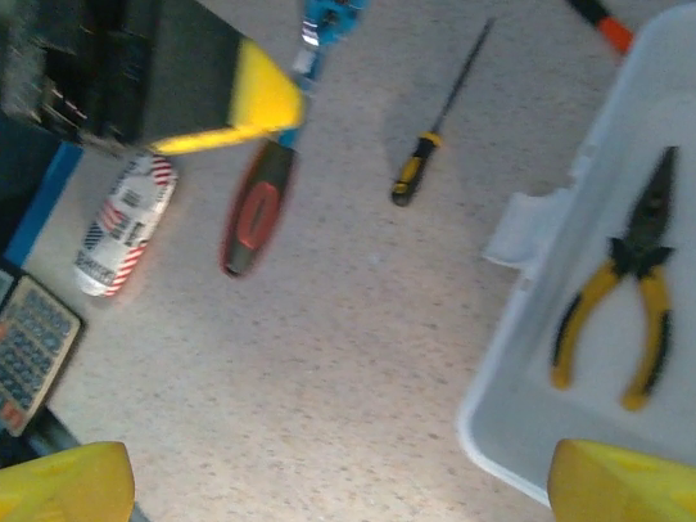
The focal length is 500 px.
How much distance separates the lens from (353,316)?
1.273ft

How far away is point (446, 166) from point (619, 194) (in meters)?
0.122

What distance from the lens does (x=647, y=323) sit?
0.949ft

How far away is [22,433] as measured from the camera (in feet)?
1.667

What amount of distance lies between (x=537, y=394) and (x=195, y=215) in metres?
0.356

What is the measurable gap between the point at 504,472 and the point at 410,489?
105mm

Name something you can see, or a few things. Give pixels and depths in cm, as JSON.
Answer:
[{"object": "striped cylinder", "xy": [125, 224], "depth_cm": 50.5}, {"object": "grey calculator", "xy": [16, 341], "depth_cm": 54.6}]

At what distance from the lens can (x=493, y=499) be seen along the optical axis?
30.4 cm

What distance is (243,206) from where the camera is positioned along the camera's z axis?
230mm

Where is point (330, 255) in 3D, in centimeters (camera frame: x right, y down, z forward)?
(-1.5, -0.4, 41.5)

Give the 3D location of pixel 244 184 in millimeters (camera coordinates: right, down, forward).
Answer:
(-47, -35, 230)

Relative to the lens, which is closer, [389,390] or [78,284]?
[389,390]

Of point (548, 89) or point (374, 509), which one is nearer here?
point (374, 509)

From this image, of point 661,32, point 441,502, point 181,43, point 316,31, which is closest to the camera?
point 181,43

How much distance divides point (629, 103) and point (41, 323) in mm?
576

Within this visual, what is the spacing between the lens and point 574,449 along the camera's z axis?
3.33 inches

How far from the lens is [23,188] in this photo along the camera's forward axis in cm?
66.8

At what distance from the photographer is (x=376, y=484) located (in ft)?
1.112
